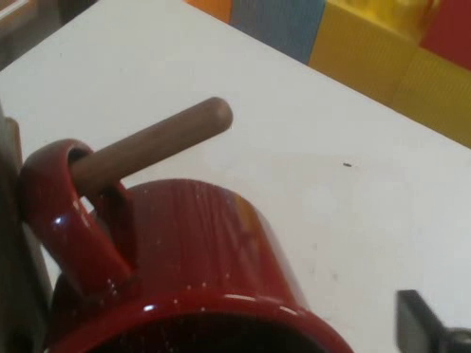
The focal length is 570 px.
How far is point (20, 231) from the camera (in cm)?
15.4
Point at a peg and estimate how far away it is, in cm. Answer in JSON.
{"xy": [151, 144], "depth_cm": 14.9}
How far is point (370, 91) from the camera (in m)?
0.964
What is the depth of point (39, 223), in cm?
14.6
